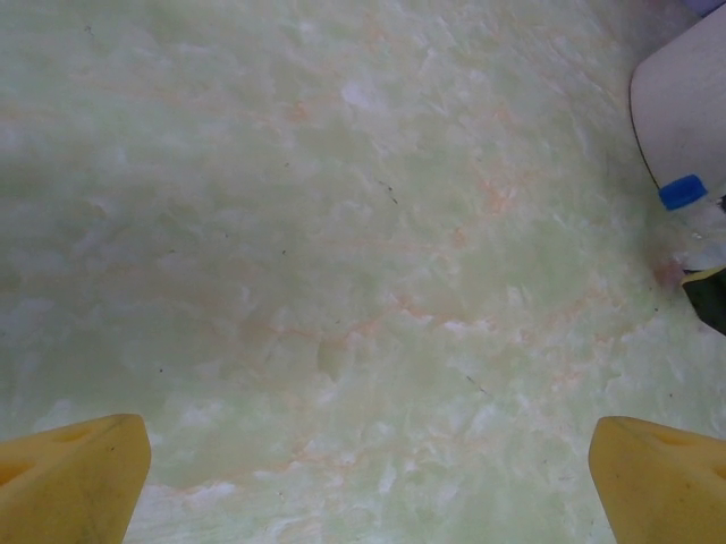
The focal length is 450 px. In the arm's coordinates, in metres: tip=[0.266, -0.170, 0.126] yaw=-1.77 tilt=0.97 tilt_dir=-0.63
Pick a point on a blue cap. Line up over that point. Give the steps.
Blue cap: at (686, 189)
Where the gripper would land: (230, 415)
Gap right in the picture ~ 0.348 m
Gap up in the picture ~ 0.190 m
Picture right, in the arm's axes = (cos(yaw), sin(yaw)) = (cos(-1.77), sin(-1.77)) = (-0.198, -0.980)
Picture up, in the arm's axes = (-sin(yaw), cos(yaw)) = (0.980, -0.198)
Move = gap right * picture right + gap up * picture up = 0.348 * (-0.198, -0.980) + 0.190 * (0.980, -0.198) = (0.117, -0.379) m
Target = tip + move = (0.266, -0.170) + (0.117, -0.379) = (0.383, -0.549) m
Distance to move = sqrt(0.117**2 + (-0.379)**2) = 0.397 m
Lined up before moving (within 0.02 m)? 0.397 >= 0.02, so no
